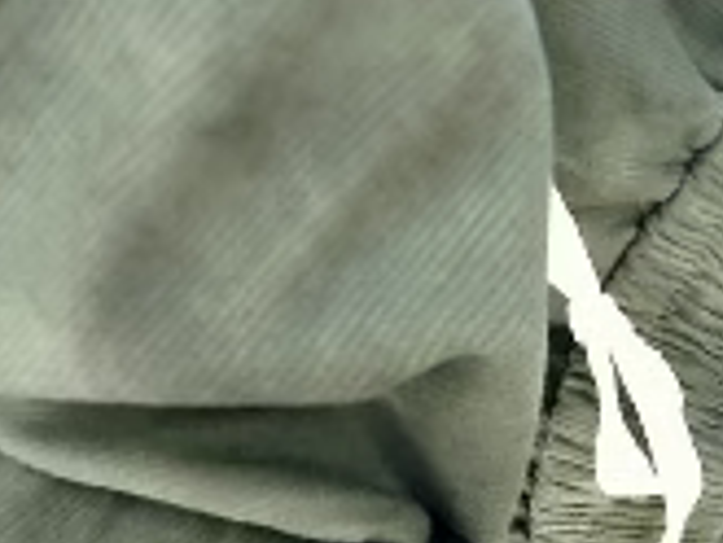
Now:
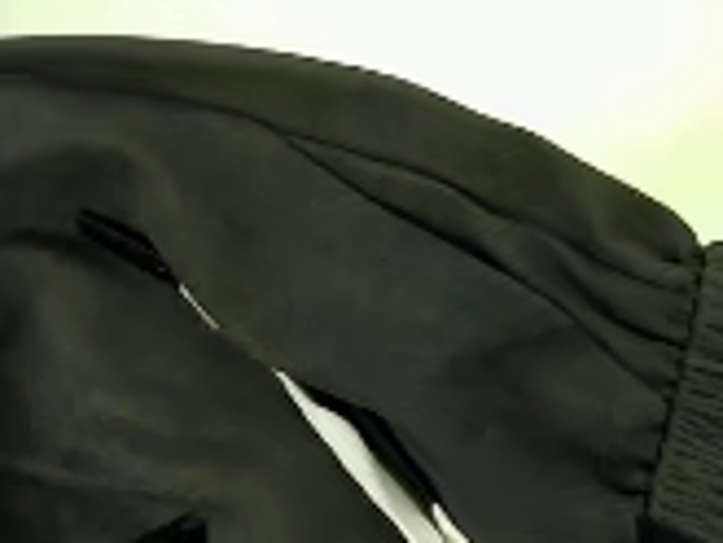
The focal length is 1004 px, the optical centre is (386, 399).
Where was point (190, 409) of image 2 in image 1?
out of view
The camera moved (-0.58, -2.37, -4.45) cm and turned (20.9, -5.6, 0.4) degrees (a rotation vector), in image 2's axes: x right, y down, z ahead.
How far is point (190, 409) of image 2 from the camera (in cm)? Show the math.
Match in image 1: out of view, so can't triangulate
Depth ≈ 18.2 cm
